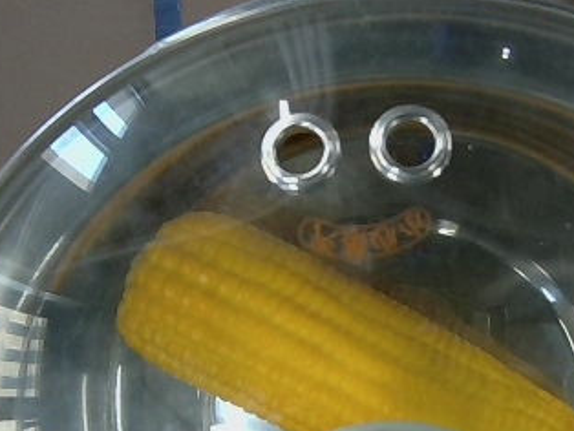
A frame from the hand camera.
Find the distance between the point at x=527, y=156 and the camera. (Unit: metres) 0.231 m
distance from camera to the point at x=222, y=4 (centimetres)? 31.8 cm
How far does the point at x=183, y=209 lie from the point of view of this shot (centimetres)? 22.9 cm
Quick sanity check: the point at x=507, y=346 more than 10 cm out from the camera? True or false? true
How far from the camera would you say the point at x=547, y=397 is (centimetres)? 23.5 cm
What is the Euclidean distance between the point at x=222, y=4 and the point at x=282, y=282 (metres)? 0.131 m
